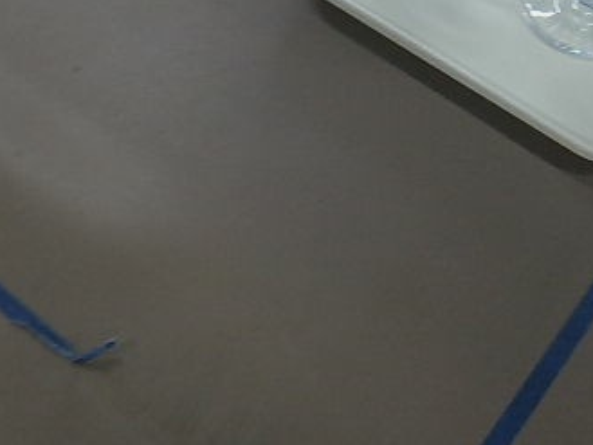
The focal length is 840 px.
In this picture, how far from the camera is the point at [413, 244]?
That's 431mm.
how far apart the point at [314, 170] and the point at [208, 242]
About 70mm.
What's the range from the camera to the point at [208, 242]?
Roughly 426mm from the viewpoint.
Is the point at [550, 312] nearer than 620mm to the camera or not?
Yes.
